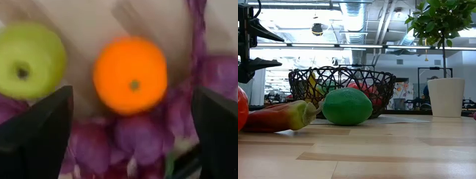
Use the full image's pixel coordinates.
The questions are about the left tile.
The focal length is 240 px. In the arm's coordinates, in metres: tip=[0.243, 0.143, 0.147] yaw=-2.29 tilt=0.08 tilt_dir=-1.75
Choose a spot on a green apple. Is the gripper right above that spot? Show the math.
Green apple: pixel (24, 60)
Going straight down, the gripper lands at: (109, 27)
Error right in the image ~ -0.072 m
Error up in the image ~ -0.012 m
Image right, in the arm's axes = (cos(yaw), sin(yaw)) = (cos(-2.29), sin(-2.29)) = (-0.659, -0.752)
Image up, in the arm's axes = (-sin(yaw), cos(yaw)) = (0.752, -0.659)
Move = error right * image right + error up * image up = -0.072 * (-0.659, -0.752) + (-0.012) * (0.752, -0.659) = (0.038, 0.062) m
Target = tip + move = (0.243, 0.143) + (0.038, 0.062) = (0.281, 0.205) m
Distance to move = sqrt(0.038**2 + 0.062**2) = 0.073 m
Lined up (within 0.02 m)? 0.073 >= 0.02, so no
